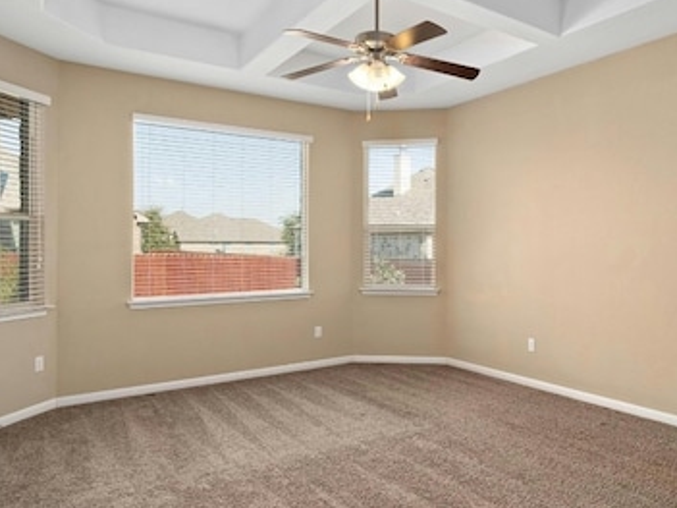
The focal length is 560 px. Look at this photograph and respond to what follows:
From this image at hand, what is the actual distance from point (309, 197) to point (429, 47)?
6.40 feet

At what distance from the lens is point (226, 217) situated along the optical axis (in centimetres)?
569

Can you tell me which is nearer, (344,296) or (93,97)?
(93,97)

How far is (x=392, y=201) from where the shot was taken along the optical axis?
6.17 meters

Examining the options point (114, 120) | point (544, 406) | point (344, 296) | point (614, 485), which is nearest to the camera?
point (614, 485)

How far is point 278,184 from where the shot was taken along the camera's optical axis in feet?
19.5

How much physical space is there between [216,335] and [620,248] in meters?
3.74

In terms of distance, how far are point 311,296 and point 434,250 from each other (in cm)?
141

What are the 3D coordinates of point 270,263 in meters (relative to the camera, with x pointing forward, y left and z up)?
(5.93, 0.65, -0.11)

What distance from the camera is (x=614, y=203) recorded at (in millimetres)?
4201

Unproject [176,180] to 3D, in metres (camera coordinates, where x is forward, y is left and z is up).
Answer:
(5.46, 1.43, 0.66)

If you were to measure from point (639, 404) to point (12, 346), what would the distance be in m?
4.72

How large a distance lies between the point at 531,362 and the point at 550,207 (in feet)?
4.73

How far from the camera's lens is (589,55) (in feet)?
14.0

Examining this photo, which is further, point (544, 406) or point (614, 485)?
point (544, 406)

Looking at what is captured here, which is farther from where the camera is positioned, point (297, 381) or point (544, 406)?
point (297, 381)

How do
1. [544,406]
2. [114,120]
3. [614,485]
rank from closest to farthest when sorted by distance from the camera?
[614,485]
[544,406]
[114,120]

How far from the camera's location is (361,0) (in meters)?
3.55

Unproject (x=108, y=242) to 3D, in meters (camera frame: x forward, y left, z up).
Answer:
(5.14, 1.90, 0.09)

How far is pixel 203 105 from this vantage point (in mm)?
5543

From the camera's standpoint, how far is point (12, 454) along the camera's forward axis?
3831 mm

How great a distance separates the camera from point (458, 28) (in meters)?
4.61

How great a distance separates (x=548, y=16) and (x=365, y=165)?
280 cm
